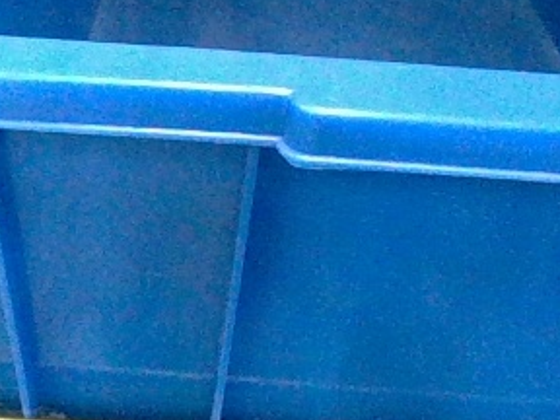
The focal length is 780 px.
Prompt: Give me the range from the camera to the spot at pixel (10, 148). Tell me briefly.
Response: Somewhere near 176 millimeters.

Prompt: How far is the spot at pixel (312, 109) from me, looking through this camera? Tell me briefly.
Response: Roughly 156 millimeters from the viewpoint.

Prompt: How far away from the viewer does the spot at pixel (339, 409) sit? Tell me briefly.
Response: 263 millimeters, roughly.

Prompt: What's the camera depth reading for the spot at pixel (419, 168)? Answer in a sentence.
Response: I'd estimate 163 millimeters.

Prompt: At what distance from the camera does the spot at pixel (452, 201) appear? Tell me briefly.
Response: Depth: 185 millimeters.

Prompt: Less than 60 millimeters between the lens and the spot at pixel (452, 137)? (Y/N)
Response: N.

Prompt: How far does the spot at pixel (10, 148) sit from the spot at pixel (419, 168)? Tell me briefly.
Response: 92 millimeters or so.

